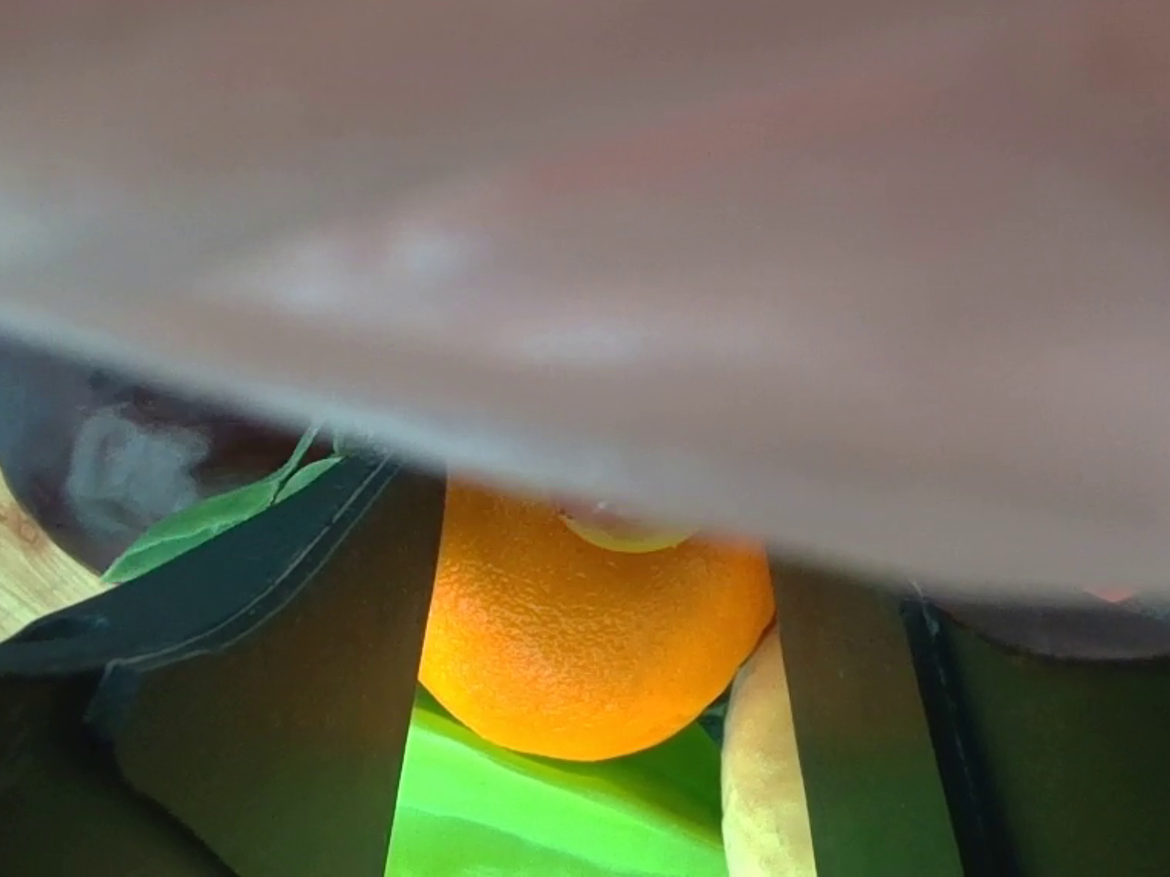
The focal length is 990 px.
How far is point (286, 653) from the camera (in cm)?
8.5
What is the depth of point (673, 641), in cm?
16.0
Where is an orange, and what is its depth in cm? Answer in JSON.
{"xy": [591, 641], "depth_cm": 15.8}
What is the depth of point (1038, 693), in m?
0.061
